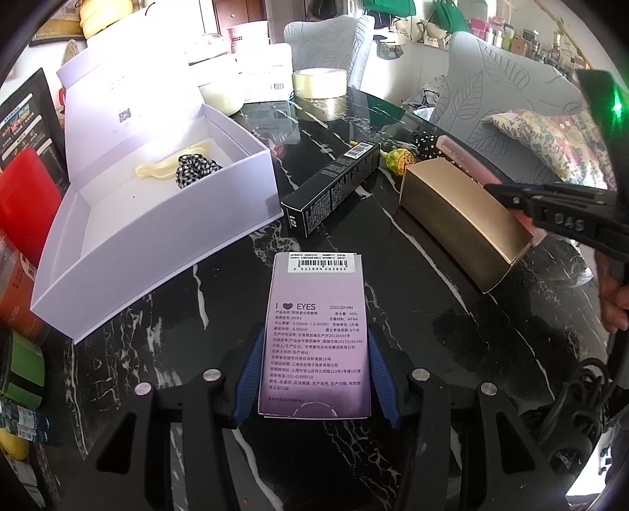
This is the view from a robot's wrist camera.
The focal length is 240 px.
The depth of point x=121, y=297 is 13.7 cm.
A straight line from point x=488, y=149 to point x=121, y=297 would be 58.2 cm long.
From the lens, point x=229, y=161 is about 23.3 cm away.
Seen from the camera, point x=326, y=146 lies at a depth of 24.8 cm.
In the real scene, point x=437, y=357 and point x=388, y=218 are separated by 10.8 cm, point to point.
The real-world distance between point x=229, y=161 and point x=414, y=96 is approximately 202.9 cm.
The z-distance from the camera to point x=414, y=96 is 149.7 cm.
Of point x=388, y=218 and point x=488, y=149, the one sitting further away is point x=488, y=149.
